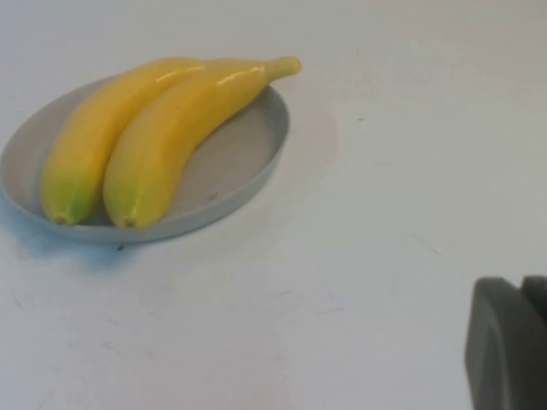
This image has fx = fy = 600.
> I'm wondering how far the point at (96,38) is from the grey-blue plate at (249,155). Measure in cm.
27.8 cm
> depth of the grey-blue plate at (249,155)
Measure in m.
0.418 m
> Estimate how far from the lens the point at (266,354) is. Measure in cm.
29.4 cm
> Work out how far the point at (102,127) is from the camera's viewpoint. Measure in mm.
385 mm
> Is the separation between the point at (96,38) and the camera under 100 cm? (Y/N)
Y
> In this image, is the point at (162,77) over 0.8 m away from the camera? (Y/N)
N
